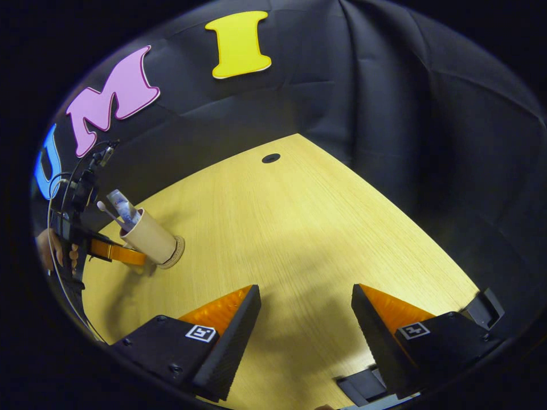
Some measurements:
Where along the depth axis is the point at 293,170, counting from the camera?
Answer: 42.1 cm
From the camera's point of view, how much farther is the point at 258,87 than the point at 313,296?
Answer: 23.7 cm
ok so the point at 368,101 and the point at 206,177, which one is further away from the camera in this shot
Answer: the point at 206,177
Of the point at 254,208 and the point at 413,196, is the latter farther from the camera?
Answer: yes
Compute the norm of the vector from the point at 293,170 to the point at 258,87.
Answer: 31.3 cm
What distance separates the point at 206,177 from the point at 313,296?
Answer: 48.2 cm
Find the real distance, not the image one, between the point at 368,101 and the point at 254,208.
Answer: 46.2 cm
